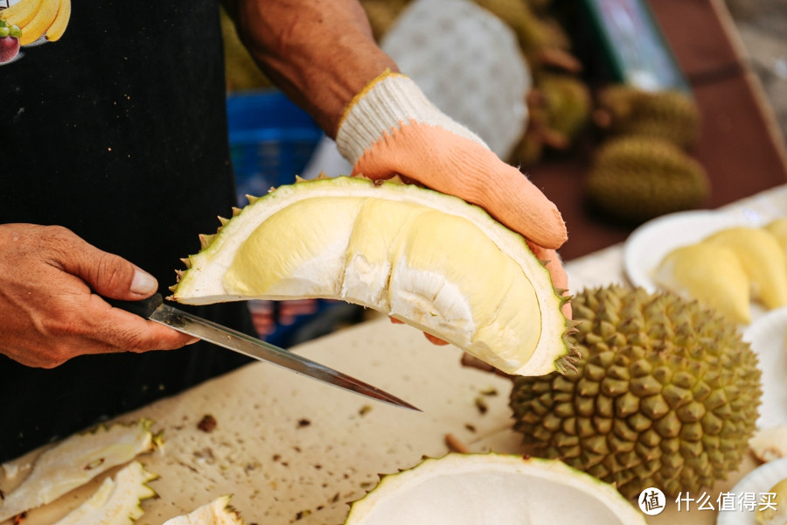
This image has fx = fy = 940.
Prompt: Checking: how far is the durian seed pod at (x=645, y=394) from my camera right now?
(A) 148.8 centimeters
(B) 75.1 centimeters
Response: (B)

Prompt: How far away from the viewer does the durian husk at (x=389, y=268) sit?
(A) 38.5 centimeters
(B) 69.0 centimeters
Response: (B)

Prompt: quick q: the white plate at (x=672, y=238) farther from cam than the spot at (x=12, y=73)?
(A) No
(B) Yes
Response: (B)

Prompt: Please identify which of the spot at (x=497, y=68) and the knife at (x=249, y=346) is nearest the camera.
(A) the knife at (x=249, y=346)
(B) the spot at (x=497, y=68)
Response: (A)

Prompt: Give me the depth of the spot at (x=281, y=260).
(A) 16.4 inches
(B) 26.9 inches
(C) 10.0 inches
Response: (B)

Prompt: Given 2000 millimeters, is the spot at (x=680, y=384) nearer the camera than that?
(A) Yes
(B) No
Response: (A)

